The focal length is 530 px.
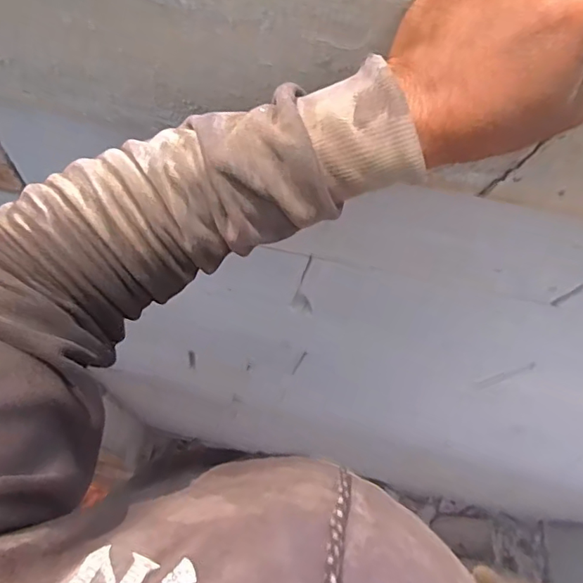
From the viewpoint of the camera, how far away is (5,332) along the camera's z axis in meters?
0.258

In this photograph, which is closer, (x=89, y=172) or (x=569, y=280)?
(x=89, y=172)

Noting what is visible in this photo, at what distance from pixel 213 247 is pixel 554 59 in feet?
0.616

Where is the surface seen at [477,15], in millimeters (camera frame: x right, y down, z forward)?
(83, -126, 239)

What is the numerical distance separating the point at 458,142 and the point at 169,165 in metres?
0.148

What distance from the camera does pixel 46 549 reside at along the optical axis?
9.35 inches

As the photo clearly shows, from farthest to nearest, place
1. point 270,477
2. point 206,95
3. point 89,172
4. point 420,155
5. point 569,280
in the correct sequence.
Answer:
point 569,280 → point 270,477 → point 206,95 → point 89,172 → point 420,155

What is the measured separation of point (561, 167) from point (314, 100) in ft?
0.657

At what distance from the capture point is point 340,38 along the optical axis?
11.77 inches

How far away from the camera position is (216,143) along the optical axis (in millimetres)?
276

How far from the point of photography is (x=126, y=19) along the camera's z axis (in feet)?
0.979

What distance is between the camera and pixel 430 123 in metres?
0.256

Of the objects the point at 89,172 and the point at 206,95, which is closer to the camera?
the point at 89,172

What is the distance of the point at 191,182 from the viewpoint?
10.93 inches

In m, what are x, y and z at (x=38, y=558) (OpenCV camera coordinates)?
(-0.108, 0.110, 0.230)

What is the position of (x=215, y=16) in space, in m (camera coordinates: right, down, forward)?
(-0.045, -0.162, 0.291)

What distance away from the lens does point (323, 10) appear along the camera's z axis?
0.927 feet

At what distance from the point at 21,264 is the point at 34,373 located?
0.062m

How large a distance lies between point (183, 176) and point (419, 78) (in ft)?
0.424

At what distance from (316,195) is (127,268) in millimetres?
116

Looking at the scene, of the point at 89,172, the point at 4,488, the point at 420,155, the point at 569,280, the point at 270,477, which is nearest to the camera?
the point at 4,488

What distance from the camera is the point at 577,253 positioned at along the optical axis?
1.712 feet

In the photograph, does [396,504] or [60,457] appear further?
[396,504]
